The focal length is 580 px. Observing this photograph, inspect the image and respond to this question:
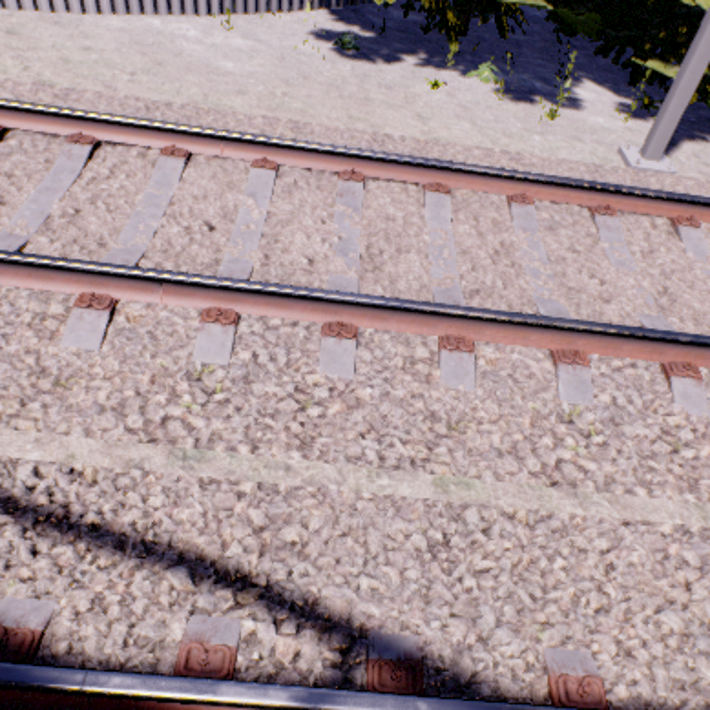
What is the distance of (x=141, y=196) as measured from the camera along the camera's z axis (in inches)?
189

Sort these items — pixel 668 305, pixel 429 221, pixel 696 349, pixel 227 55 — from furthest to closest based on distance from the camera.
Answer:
pixel 227 55, pixel 429 221, pixel 668 305, pixel 696 349

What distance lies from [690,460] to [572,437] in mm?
757

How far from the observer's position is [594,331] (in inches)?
152

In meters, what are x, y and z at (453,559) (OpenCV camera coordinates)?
(0.49, 1.02, 2.81)

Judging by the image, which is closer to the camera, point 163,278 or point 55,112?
point 163,278

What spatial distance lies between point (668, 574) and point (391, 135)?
5179 millimetres

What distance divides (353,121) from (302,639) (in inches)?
228

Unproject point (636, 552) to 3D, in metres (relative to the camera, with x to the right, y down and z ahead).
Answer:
(1.49, 1.05, 2.99)

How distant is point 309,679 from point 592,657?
1.25 meters

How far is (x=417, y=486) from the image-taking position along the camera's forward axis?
324 centimetres

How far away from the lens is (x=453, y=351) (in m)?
3.79

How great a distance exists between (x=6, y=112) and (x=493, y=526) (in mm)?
5215

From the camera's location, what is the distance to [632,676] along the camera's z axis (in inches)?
94.7

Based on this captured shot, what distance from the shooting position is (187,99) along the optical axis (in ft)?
21.8

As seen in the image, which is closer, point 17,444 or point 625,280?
point 17,444

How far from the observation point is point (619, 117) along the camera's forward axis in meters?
7.93

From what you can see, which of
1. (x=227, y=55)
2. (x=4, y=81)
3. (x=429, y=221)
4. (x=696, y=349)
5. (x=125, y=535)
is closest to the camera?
(x=125, y=535)

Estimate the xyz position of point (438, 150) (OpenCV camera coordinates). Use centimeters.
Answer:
(87, -208, 628)

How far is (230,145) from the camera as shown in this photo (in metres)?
5.33

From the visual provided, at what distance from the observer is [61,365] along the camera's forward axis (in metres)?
3.46

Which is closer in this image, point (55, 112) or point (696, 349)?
point (696, 349)

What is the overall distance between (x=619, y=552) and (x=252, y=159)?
4278mm
